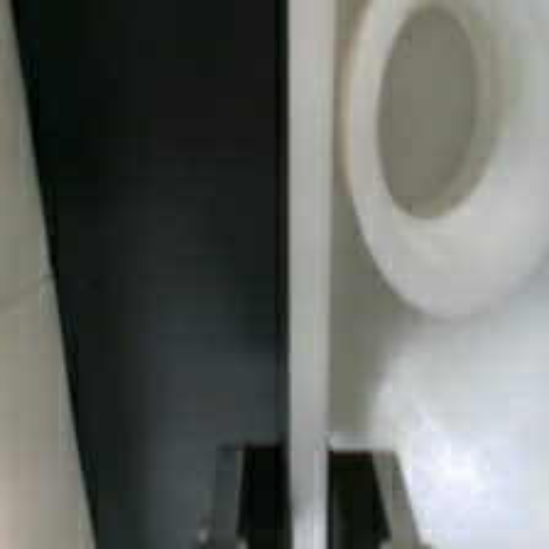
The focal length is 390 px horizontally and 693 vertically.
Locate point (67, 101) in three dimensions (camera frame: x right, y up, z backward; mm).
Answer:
(-52, 23, -96)

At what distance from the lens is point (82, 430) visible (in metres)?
0.111

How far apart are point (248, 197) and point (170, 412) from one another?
0.136 feet

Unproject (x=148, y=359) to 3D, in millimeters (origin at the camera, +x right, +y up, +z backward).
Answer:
(-35, -14, -106)

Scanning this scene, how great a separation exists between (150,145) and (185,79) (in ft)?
0.042

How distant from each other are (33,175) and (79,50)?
0.023 meters

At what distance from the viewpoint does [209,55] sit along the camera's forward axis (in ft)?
0.300

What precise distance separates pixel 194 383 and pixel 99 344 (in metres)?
0.027

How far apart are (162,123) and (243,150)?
20 mm

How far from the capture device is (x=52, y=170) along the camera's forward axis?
0.100 m

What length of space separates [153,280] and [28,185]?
1.32 inches

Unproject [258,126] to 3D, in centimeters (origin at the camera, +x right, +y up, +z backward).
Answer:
(-0.5, 1.9, -9.3)

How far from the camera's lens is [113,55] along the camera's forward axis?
0.094 meters

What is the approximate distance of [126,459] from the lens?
111 millimetres

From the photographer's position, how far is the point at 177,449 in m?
0.109

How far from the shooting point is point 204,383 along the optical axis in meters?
0.105

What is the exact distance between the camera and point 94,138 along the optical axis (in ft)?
0.319

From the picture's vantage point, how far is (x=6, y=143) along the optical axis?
0.093 m
